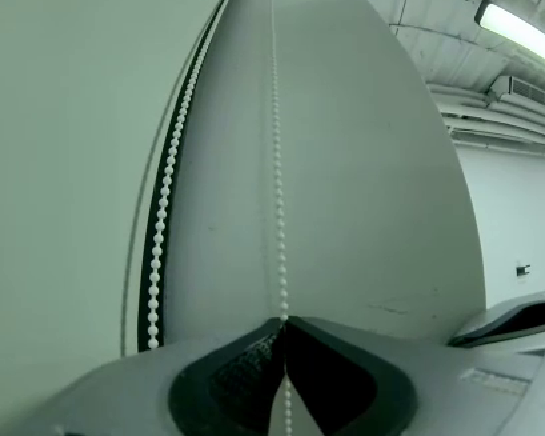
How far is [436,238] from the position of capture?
0.365 feet

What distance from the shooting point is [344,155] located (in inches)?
4.97

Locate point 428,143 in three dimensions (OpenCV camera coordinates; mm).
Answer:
(124, -61, 132)

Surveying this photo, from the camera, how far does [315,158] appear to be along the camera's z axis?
0.135 metres

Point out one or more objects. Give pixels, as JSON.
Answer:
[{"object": "bead chain", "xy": [277, 152]}]

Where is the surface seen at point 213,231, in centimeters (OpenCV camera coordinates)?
(-3.8, 0.9, 12.7)

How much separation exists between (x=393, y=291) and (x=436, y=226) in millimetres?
53

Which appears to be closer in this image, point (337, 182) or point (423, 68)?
point (337, 182)

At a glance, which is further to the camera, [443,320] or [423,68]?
[423,68]

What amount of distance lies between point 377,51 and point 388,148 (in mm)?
133

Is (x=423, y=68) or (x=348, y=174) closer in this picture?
(x=348, y=174)

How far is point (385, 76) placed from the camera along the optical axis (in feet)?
0.486

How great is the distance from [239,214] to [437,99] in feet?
6.463

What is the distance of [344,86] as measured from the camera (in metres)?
0.148

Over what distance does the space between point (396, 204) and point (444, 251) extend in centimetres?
4.9

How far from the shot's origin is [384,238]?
120mm

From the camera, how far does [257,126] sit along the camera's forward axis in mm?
143

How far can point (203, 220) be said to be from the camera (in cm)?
12.8
